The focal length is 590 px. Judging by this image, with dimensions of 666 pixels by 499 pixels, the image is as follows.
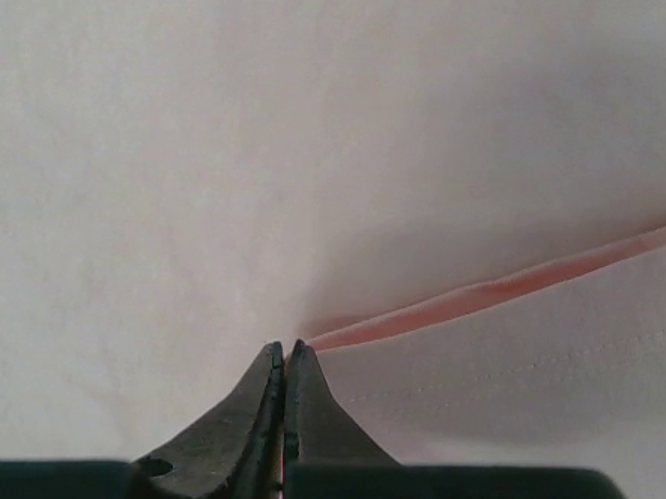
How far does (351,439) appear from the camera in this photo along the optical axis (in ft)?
0.29

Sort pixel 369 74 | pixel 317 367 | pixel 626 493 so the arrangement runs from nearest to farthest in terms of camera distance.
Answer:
pixel 317 367
pixel 369 74
pixel 626 493

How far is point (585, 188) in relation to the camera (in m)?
0.15

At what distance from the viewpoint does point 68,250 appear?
0.541 feet

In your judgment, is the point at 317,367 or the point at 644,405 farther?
the point at 644,405

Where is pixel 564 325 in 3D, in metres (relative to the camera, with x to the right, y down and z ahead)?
(0.062, 0.021, 0.161)

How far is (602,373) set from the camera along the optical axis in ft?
0.54

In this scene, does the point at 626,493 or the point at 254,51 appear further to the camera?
the point at 626,493

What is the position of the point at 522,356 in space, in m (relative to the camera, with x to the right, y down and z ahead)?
(0.052, 0.030, 0.163)

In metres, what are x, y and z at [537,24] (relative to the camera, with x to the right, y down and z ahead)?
(0.049, -0.054, 0.147)

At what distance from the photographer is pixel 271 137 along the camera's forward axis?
156 mm

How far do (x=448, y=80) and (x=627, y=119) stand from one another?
0.149 ft

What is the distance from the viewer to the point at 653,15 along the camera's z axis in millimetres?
146

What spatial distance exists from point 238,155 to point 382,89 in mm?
41

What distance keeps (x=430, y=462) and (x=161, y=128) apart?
0.12m

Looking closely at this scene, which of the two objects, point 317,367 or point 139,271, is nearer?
point 317,367

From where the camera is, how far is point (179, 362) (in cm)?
17.0

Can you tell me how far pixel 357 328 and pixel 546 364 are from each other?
0.174ft

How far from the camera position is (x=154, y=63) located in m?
0.15

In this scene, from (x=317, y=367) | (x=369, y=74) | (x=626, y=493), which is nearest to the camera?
(x=317, y=367)

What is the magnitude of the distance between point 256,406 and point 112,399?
0.09 m

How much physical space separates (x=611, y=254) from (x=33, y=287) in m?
0.16

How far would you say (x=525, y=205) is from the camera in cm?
15.6
